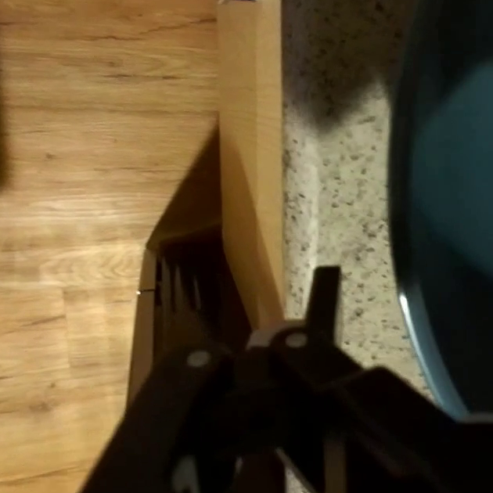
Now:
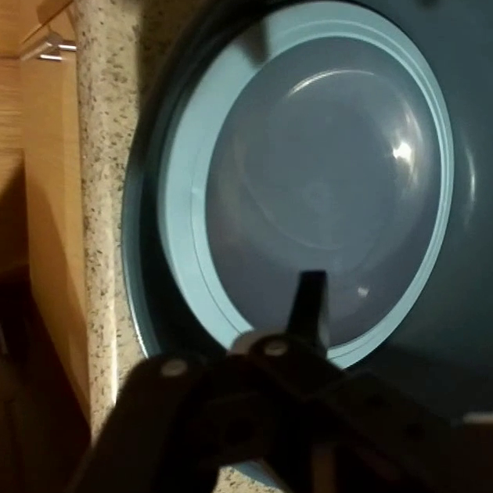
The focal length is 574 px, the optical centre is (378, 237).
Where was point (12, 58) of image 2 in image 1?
[211, 20]
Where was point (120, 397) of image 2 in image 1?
on the gripper
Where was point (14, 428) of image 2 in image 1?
hidden
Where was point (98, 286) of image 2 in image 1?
[299, 238]
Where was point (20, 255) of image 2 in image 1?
[214, 215]
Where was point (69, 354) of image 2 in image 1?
[257, 316]
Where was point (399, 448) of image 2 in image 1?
on the gripper
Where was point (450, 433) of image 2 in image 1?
on the gripper
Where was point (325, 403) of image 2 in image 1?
on the gripper
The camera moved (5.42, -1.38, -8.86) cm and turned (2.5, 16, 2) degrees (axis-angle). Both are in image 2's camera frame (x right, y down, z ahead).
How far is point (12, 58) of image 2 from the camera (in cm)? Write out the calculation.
Match in image 1: (211, 20)
Lens distortion: small
With the camera's turn undone = (211, 20) rotated by (-2.5, -16, -2) degrees = (12, 31)
Disparity in y = 31 − 58 = -27 px
Pixels from centre = 31 − 237 = -206 px
Depth = (focal length × move down − pixels from centre × move ahead) / disparity = (574 × (-1.38) − (-206) × (-8.86)) / (-27) = (-792.12 − 1825.16) / (-27) = -2617.28 / (-27) = 96.9 cm
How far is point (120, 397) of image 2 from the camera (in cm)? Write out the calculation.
Match in image 1: it moves with the camera, so can't triangulate
Depth by eye ≈ 9.9 cm
